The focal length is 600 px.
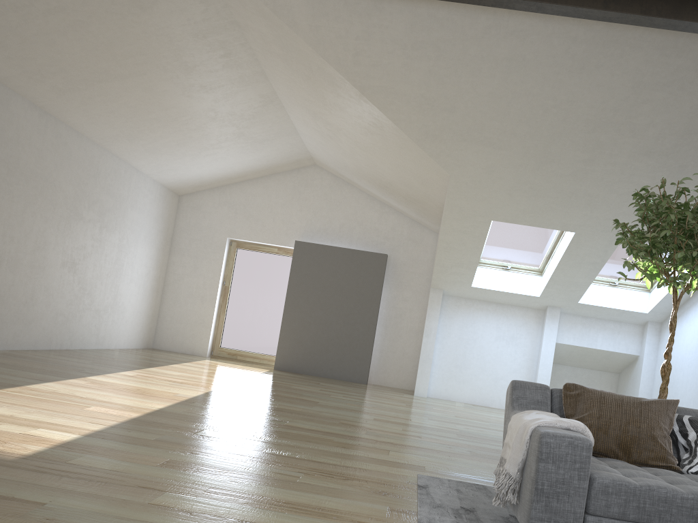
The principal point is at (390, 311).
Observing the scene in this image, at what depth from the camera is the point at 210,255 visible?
10770mm

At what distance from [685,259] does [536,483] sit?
5.91ft

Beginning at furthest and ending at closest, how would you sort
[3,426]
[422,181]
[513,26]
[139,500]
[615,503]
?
1. [422,181]
2. [513,26]
3. [3,426]
4. [139,500]
5. [615,503]

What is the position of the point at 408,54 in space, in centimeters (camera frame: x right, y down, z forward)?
(16, -233, 547)

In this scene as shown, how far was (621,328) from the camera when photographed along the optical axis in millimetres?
9560

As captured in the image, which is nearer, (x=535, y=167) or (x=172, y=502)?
(x=172, y=502)

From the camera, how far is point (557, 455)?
7.43 feet

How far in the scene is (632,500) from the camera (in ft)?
7.37

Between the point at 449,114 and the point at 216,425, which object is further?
the point at 449,114

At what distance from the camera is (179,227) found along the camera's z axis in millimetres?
10822

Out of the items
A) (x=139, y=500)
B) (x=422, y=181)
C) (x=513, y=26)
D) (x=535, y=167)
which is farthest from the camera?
(x=422, y=181)

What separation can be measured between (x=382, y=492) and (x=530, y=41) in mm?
3993

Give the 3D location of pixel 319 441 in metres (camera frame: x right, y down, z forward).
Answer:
(-0.51, 0.93, 4.30)

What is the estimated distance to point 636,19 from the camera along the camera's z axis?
457 cm

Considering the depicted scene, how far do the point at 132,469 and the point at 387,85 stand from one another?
436 centimetres

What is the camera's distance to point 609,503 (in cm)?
225

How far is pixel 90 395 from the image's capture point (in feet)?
15.4

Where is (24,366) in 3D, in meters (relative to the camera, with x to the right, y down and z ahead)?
(-3.52, 0.52, 5.82)

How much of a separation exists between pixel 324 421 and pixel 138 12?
13.5 feet

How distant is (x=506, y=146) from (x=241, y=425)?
3.94 metres

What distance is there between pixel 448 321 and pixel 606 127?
442 cm

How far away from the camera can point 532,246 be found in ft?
28.6

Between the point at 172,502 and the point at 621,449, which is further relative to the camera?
the point at 621,449
